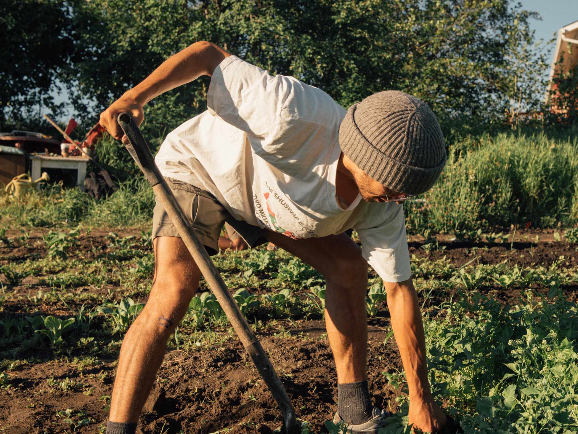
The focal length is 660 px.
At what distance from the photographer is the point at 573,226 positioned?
24.4 ft

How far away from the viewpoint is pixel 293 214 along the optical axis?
239 centimetres

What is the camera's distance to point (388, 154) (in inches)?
80.1

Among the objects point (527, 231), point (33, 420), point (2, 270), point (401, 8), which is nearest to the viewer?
point (33, 420)

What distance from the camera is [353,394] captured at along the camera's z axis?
2.69 m

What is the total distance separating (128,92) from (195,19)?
27.7 ft

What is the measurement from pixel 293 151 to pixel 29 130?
1167 cm

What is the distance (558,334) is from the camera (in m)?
2.85

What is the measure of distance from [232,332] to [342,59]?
6.80 m

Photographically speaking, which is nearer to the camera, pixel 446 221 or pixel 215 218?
pixel 215 218

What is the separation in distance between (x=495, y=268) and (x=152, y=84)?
345 cm

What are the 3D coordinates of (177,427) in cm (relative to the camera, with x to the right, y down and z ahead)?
(-47, 90, 286)

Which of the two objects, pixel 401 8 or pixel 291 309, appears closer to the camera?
pixel 291 309

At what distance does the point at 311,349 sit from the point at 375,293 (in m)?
0.70

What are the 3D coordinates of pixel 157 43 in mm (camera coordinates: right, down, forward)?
(-1974, -2617, 10112)

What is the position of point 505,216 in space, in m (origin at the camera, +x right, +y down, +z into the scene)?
(2.51, 0.00, 7.43)

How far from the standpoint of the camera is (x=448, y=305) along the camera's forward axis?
4.09 metres

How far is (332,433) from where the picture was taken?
2.15 metres

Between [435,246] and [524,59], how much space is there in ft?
36.2

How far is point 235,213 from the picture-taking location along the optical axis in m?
2.66

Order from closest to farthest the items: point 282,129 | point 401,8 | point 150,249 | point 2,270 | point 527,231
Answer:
point 282,129, point 2,270, point 150,249, point 527,231, point 401,8

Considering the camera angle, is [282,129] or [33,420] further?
[33,420]

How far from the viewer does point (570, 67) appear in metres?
11.9
